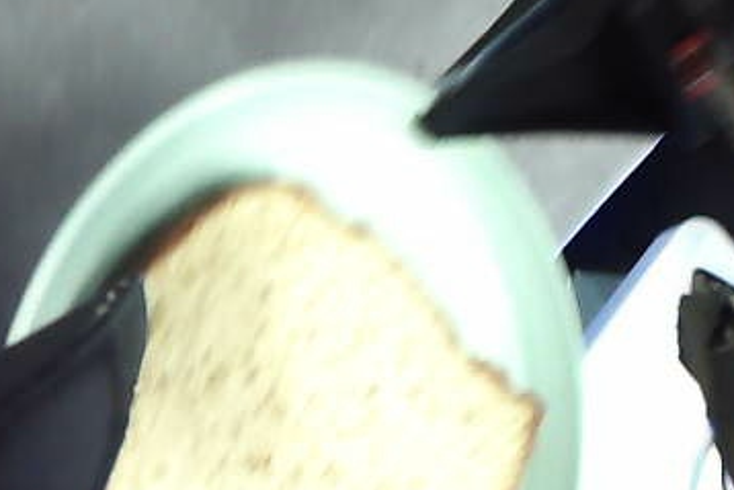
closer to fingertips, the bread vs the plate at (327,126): the bread
